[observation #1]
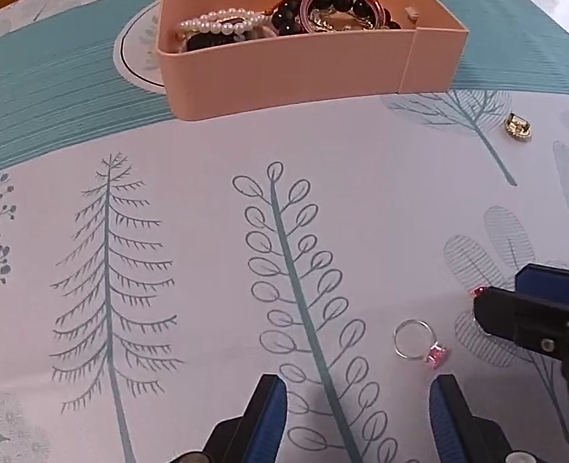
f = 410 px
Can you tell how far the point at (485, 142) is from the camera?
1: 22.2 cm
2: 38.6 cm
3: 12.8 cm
1
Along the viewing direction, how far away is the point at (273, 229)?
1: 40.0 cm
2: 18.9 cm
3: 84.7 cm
2
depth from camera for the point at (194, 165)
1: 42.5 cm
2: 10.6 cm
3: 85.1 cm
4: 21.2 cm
4
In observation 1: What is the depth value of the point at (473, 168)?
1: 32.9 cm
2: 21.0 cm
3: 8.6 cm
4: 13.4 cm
2
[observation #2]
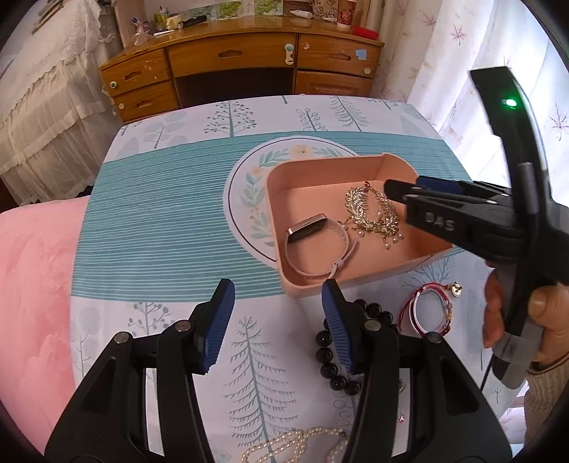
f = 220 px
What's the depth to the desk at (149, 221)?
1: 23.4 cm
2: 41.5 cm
1
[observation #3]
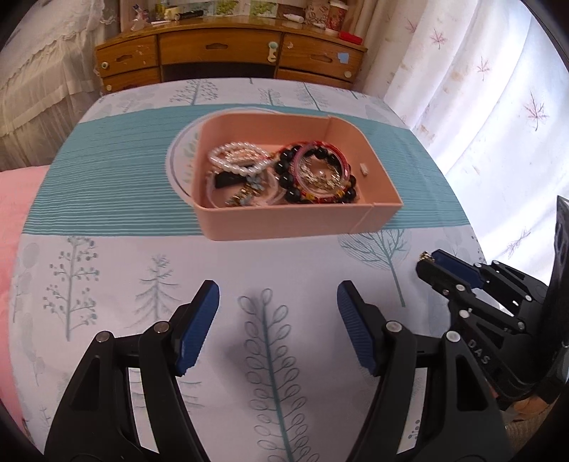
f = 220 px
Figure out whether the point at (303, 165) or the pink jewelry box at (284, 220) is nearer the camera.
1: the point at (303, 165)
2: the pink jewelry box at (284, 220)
2
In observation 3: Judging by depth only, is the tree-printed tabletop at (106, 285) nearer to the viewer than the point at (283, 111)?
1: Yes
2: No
1
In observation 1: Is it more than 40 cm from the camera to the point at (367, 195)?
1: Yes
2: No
2
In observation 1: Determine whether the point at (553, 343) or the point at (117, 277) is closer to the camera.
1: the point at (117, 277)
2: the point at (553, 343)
2
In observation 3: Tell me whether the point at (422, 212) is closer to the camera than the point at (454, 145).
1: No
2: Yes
2
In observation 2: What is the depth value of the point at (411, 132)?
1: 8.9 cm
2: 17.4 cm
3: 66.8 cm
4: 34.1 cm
4
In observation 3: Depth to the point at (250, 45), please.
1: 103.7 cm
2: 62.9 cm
2
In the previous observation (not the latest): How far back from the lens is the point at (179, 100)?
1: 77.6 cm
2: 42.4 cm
1
